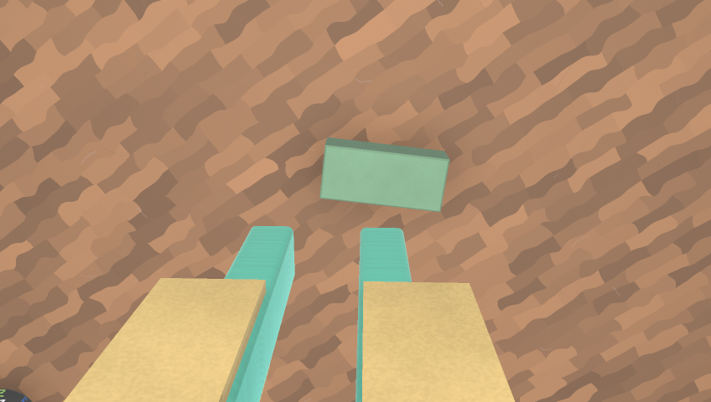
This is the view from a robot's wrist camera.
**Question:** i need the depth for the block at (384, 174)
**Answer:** around 38.7 cm

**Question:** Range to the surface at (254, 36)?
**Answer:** around 38.5 cm

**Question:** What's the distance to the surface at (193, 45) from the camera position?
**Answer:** around 38.7 cm

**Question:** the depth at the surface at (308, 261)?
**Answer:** around 44.1 cm

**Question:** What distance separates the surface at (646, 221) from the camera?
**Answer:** around 42.7 cm

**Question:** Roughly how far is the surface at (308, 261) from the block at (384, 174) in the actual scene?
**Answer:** around 10.6 cm

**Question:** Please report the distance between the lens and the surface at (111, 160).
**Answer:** around 41.5 cm

